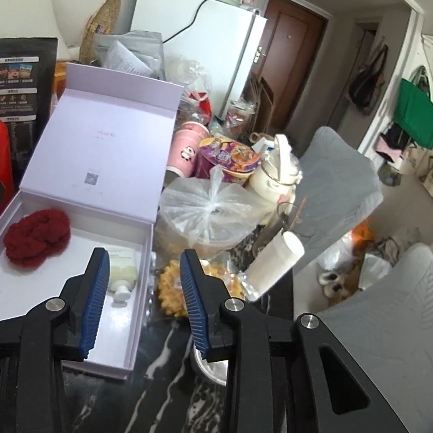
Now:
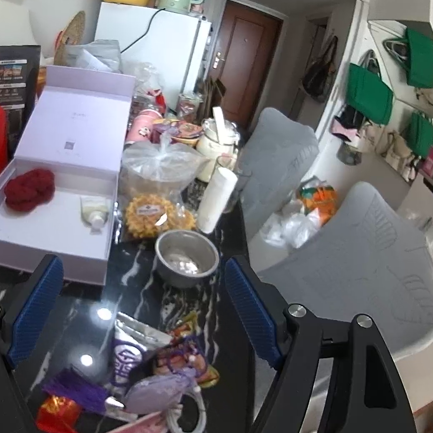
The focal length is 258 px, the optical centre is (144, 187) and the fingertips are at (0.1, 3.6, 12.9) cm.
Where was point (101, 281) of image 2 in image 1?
[122, 375]
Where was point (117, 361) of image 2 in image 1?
out of view
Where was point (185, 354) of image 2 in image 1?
out of view
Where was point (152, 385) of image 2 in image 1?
out of view
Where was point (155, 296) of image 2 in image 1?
[184, 392]
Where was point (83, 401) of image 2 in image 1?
out of view
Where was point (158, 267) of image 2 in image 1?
[191, 356]
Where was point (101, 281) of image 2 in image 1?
[122, 374]
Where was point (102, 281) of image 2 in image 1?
[123, 374]
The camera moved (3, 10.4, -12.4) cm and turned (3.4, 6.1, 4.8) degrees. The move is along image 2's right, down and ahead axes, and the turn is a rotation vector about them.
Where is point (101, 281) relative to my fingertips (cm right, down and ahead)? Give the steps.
Match in image 1: (122, 375)
Lens distortion: too large to triangulate
Depth by eye ~ 35.1 cm
Right of the camera ~ -6.1 cm
Down from the camera ~ 13.6 cm
Offset = (right, down, depth) - fingertips = (-6.1, 13.6, 35.1) - (0.1, 3.6, 12.9) = (-6.2, 10.0, 22.2) cm
Between the fingers? no
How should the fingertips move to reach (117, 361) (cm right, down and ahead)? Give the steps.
Match in image 1: out of view, so can't triangulate
Depth by eye ~ 22.0 cm
Right of the camera ~ -2.8 cm
Down from the camera ~ 17.9 cm
Offset = (right, down, depth) - fingertips = (-2.8, 17.9, 22.0) - (0.1, 3.6, 12.9) = (-2.9, 14.3, 9.1) cm
Between the fingers? no
